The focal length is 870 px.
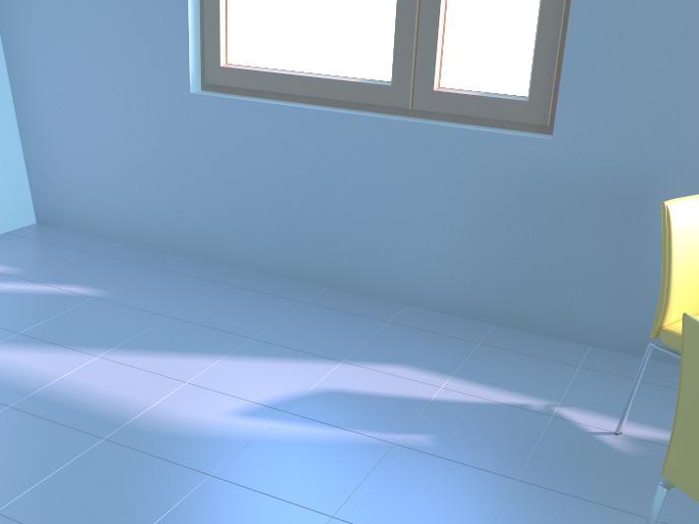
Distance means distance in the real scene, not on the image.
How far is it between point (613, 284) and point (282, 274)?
132 cm

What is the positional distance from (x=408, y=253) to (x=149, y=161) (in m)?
1.23

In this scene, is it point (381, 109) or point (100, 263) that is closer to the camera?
point (381, 109)

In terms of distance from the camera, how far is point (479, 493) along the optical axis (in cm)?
222

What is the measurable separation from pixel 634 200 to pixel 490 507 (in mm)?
1252

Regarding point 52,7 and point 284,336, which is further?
point 52,7

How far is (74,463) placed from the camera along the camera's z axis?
7.38ft

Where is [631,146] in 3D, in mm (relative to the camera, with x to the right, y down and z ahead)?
(916, -374, 2859)

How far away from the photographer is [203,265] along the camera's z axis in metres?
3.70

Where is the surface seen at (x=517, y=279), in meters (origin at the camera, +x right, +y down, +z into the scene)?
(0.61, 0.06, 3.16)

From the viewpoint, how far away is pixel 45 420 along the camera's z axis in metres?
2.45

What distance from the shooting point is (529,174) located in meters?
3.03

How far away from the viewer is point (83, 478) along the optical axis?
2190 mm

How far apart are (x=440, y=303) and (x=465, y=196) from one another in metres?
0.43

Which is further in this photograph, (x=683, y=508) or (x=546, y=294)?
(x=546, y=294)

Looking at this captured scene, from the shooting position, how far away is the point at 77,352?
2867 mm

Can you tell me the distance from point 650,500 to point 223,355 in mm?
1405

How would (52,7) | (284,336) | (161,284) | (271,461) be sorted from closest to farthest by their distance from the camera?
(271,461) < (284,336) < (161,284) < (52,7)

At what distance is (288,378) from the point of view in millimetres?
2763

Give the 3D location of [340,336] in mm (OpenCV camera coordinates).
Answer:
(-32, 266, 3088)

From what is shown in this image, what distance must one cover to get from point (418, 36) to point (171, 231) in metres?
1.40

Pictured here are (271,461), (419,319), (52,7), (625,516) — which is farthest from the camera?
(52,7)

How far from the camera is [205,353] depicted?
2.91m
